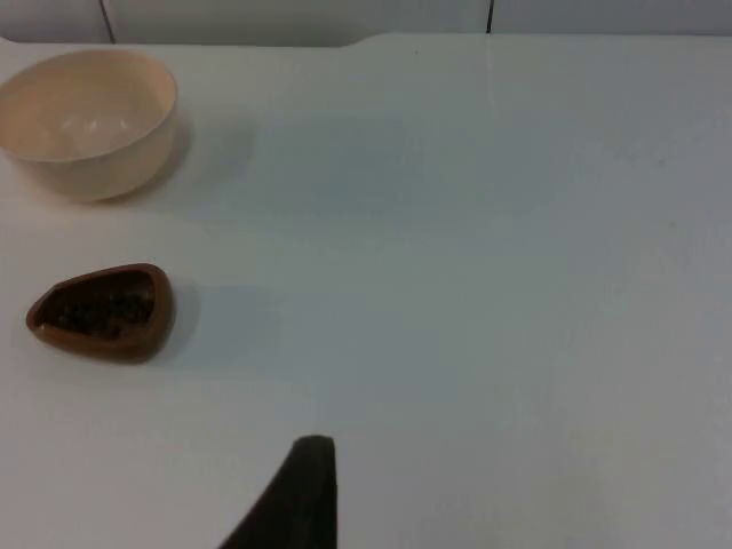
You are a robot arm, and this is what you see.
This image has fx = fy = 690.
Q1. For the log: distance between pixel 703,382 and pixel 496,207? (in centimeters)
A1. 19.9

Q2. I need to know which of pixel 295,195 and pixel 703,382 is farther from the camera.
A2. pixel 295,195

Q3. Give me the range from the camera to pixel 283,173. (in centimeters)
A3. 58.5

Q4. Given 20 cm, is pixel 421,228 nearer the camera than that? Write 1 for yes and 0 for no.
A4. 0

